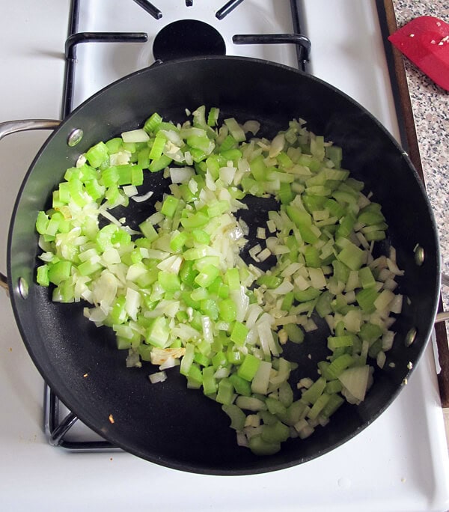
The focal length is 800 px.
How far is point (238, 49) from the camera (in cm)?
71.1
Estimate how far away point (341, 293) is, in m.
0.685
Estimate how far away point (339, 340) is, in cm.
66.4
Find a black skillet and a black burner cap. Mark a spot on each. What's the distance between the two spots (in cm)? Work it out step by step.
Black skillet: at (169, 401), depth: about 65.7 cm
Black burner cap: at (188, 40), depth: about 68.6 cm
Difference across the image: about 30.6 cm
Depth difference = 68.6 - 65.7 = 2.9 cm
Distance = sqrt(difference across the image^2 + depth difference^2) = sqrt(30.6^2 + 2.9^2) = 30.7 cm
